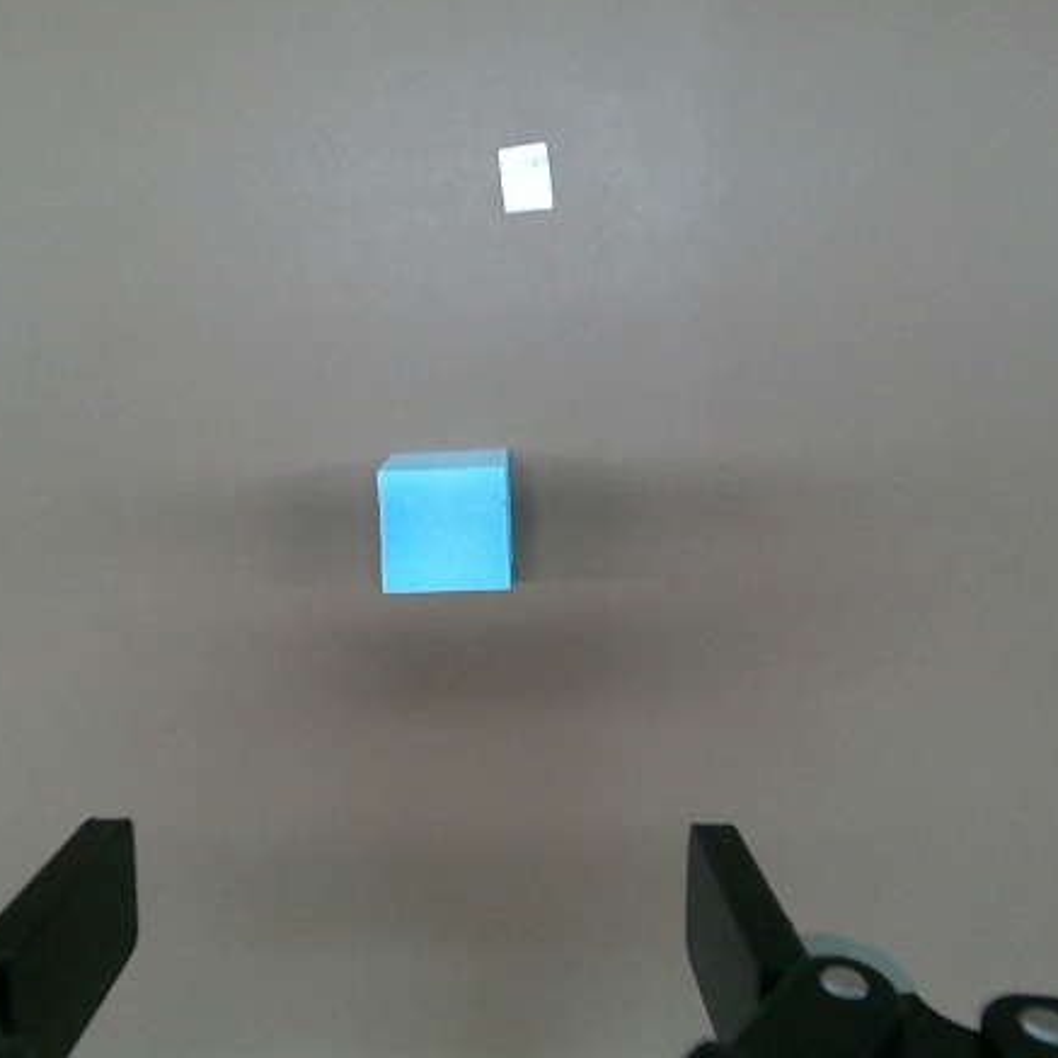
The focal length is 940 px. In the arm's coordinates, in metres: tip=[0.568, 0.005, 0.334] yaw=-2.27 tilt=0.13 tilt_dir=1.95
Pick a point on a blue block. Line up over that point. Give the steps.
Blue block: at (444, 499)
Where the gripper would land: (488, 503)
Gap right in the image ≈ -0.020 m
Gap up in the image ≈ 0.001 m
Image right, in the arm's axes = (cos(yaw), sin(yaw)) = (cos(-2.27), sin(-2.27)) = (-0.644, -0.765)
Image up, in the arm's axes = (-sin(yaw), cos(yaw)) = (0.765, -0.644)
Move = gap right × image right + gap up × image up = -0.020 × (-0.644, -0.765) + 0.001 × (0.765, -0.644) = (0.014, 0.015) m
Goal = tip + move = (0.568, 0.005) + (0.014, 0.015) = (0.582, 0.020) m
Distance to move = √(0.014² + 0.015²) = 0.021 m
Lined up before moving (within 0.02 m)? 0.021 ≥ 0.02, so no
